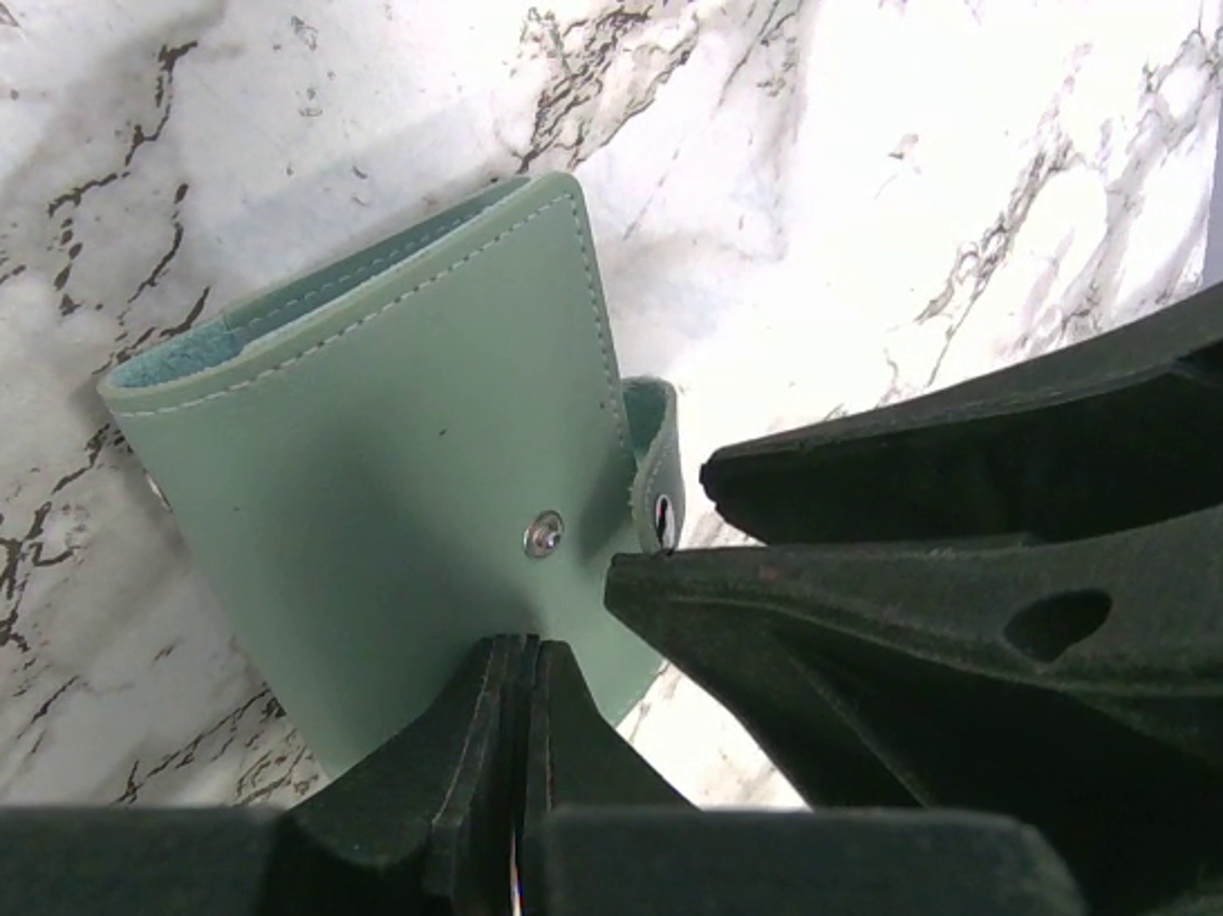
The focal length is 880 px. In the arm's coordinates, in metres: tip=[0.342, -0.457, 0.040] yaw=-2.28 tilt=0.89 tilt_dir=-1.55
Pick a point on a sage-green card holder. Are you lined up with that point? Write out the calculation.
Sage-green card holder: pixel (404, 458)
Going straight down, the gripper lands at: (523, 659)
Gap right in the picture ~ -0.022 m
Gap up in the picture ~ 0.039 m
Picture right, in the arm's axes = (cos(yaw), sin(yaw)) = (cos(-2.28), sin(-2.28)) = (-0.651, -0.759)
Picture up, in the arm's axes = (-sin(yaw), cos(yaw)) = (0.759, -0.651)
Move = gap right * picture right + gap up * picture up = -0.022 * (-0.651, -0.759) + 0.039 * (0.759, -0.651) = (0.044, -0.009) m
New position = tip + move = (0.342, -0.457) + (0.044, -0.009) = (0.386, -0.466) m
Distance to move = sqrt(0.044**2 + (-0.009)**2) = 0.045 m
Lined up (within 0.02 m)? 0.045 >= 0.02, so no
